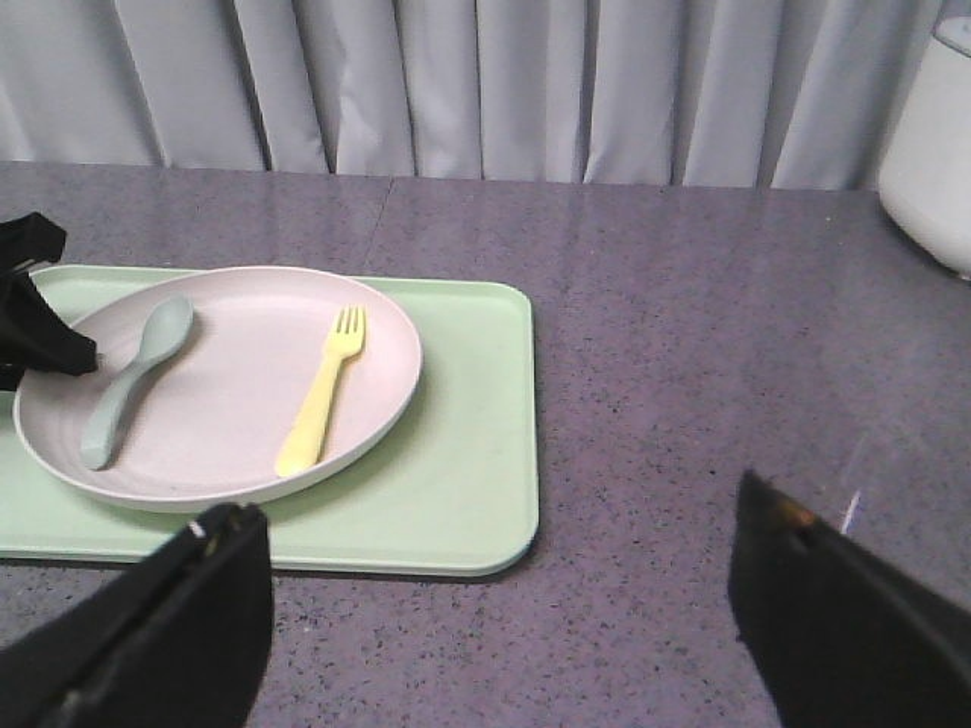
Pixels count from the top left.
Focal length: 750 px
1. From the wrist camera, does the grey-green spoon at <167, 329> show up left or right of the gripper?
Left.
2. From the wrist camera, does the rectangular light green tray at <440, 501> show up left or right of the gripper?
Left.
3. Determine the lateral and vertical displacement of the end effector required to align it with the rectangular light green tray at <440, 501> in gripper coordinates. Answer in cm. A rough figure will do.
Left: 3 cm; down: 14 cm.
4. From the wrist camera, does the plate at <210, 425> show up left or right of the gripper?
Left.
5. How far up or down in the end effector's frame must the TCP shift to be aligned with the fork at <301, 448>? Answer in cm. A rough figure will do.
Down: 13 cm.
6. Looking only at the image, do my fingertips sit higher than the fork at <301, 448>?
No.
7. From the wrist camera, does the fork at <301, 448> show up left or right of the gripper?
Left.
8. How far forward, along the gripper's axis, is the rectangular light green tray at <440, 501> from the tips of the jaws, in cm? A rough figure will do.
24 cm.
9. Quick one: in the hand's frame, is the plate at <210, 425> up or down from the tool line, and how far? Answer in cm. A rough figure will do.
Down: 13 cm.
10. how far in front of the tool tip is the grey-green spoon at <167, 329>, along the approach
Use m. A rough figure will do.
0.37 m.
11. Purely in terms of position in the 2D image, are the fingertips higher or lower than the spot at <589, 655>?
Higher.
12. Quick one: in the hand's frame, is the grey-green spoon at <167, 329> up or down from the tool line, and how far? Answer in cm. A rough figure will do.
Down: 9 cm.
